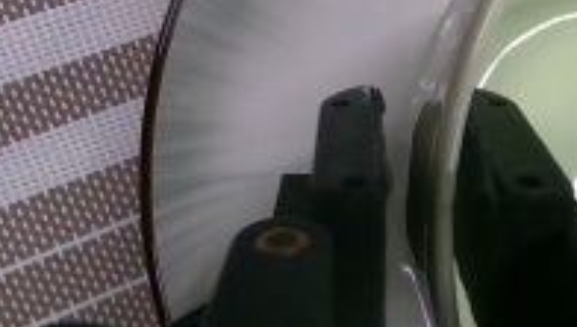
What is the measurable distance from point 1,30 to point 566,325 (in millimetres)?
115

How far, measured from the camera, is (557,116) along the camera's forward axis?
0.138m

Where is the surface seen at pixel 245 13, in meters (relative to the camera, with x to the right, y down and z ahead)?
(-0.008, -0.028, 0.119)

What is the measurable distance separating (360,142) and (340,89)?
0.180ft

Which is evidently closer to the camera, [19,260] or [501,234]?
[501,234]

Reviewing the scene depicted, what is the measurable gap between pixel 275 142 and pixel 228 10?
0.100ft

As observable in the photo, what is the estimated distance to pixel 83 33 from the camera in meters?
0.133

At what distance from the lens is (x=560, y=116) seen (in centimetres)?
13.8

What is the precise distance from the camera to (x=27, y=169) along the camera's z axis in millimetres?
134

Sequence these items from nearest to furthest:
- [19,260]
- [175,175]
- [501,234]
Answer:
[501,234] → [175,175] → [19,260]

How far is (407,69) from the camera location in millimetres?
141

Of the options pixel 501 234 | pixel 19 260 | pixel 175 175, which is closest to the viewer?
pixel 501 234

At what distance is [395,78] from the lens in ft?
0.461

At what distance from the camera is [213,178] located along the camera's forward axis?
0.405 feet

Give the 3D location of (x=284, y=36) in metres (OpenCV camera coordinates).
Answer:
(-0.001, -0.026, 0.129)

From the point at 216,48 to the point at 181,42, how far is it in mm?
11

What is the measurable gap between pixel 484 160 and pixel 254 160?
0.060 m

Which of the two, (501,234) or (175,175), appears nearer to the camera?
(501,234)

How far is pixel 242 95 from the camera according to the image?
126mm

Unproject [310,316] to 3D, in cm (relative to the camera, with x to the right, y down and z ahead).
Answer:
(0.2, 1.4, 6.2)

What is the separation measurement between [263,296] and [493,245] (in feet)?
0.093

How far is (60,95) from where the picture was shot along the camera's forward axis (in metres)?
0.134

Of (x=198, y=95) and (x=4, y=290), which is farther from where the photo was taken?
(x=4, y=290)
